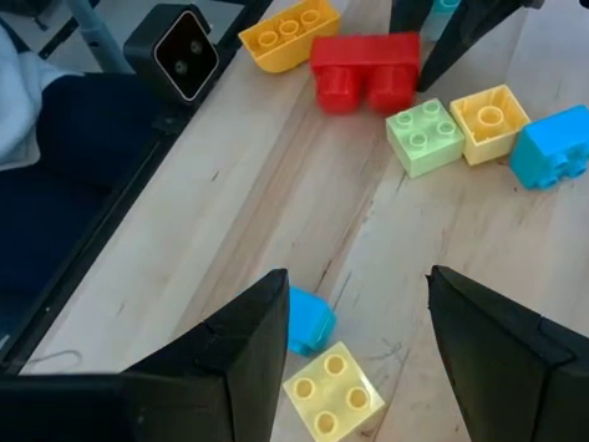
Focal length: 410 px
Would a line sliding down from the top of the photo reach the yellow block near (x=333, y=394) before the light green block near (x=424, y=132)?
no
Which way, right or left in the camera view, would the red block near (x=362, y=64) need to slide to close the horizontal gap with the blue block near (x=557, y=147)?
right
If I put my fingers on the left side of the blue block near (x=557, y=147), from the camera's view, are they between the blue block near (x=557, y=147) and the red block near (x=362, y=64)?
yes
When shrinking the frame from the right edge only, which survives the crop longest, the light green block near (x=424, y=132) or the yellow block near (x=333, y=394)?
the yellow block
